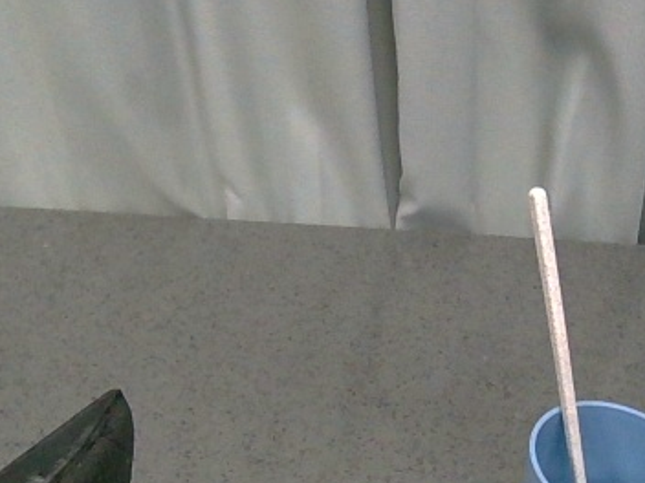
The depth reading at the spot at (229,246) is 67.6 cm.
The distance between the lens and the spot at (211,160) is 68.2 cm.
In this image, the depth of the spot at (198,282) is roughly 62.0 cm.
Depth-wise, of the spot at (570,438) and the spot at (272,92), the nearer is the spot at (570,438).
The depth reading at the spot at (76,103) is 66.5 cm.
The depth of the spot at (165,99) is 65.9 cm.
